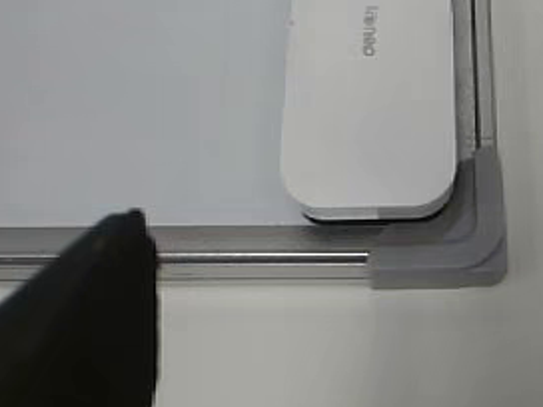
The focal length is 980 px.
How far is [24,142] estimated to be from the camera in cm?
38.8

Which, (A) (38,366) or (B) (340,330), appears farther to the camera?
(B) (340,330)

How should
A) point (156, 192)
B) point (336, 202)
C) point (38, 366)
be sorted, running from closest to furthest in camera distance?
point (38, 366) → point (336, 202) → point (156, 192)

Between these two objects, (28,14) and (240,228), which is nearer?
(240,228)

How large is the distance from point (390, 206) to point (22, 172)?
143 millimetres

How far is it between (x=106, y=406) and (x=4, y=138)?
0.970ft

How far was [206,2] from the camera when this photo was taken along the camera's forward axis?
1.335 feet

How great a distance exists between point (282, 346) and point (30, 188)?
112mm

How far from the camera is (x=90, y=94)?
39.3cm

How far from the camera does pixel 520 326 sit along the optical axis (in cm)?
32.7

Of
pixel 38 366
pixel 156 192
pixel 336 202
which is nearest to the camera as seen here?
pixel 38 366

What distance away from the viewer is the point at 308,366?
1.096 ft

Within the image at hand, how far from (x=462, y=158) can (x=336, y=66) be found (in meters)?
0.056

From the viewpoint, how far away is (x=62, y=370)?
0.321 feet

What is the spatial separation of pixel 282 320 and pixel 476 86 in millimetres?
113

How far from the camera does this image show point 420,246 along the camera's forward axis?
33.0cm

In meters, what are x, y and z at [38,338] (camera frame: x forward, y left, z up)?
(0.095, 0.020, -0.012)

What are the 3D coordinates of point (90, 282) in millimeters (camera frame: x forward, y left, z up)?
(104, 18, -8)

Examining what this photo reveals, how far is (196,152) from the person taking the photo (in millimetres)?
373

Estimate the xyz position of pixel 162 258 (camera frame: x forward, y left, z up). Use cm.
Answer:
(35.1, 3.7, -1.8)

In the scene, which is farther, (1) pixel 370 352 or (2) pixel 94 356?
(1) pixel 370 352

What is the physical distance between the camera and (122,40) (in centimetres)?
40.4

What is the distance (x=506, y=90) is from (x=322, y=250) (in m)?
0.098
